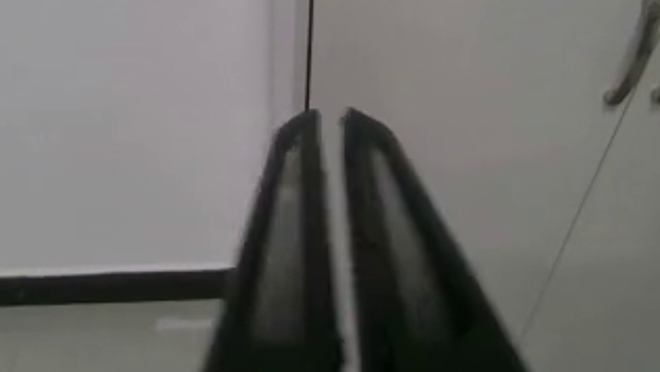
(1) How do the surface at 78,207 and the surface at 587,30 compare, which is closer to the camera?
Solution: The surface at 587,30
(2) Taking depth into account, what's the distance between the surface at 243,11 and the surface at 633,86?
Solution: 17.8 in
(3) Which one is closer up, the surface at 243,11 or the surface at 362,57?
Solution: The surface at 362,57
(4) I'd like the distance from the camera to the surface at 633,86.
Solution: 22.4 in
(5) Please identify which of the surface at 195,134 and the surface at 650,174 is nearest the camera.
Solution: The surface at 650,174
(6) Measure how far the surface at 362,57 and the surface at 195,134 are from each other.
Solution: 18.8 in
